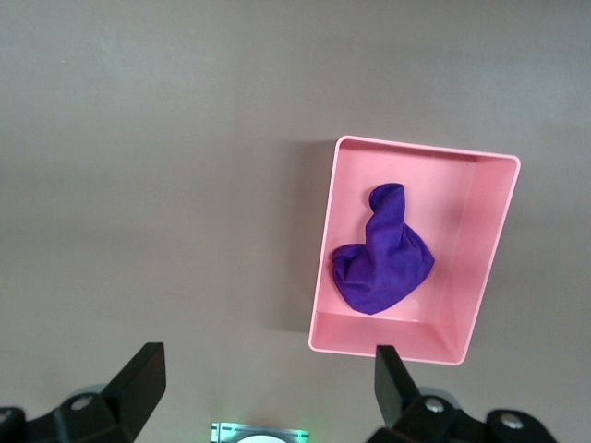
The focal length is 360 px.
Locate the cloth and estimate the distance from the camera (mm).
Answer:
(383, 268), 569 mm

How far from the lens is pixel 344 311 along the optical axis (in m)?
0.642

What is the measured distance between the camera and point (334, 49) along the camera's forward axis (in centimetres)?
51.8

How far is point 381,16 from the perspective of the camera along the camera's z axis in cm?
50.5

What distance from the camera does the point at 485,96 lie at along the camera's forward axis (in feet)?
1.747

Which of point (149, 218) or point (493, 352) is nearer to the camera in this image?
point (149, 218)

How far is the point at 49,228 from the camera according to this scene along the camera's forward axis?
60.4 centimetres

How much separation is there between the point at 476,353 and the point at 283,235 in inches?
16.71

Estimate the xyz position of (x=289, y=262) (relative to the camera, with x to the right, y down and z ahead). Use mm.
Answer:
(-14, 68, 615)

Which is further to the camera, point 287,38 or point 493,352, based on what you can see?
point 493,352

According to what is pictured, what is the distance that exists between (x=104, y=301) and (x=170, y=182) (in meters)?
0.261

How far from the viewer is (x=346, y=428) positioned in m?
0.715

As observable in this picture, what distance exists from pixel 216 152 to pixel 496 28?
1.472ft

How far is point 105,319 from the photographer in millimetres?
653

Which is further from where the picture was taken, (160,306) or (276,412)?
(276,412)

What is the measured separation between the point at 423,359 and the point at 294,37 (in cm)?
52.3

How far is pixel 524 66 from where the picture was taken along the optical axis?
520 mm

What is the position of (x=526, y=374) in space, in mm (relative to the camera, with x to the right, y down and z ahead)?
(434, 287, 670)
